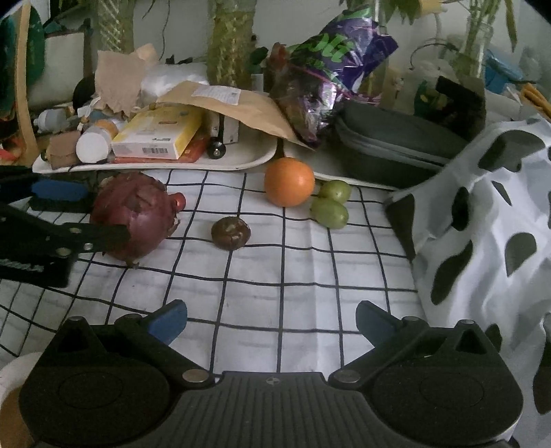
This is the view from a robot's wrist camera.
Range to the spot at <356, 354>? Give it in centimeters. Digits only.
17.3

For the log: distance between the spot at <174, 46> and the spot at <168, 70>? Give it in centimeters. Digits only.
56.0

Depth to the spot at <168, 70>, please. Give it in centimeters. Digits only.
35.7

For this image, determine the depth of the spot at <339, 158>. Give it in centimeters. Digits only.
29.8

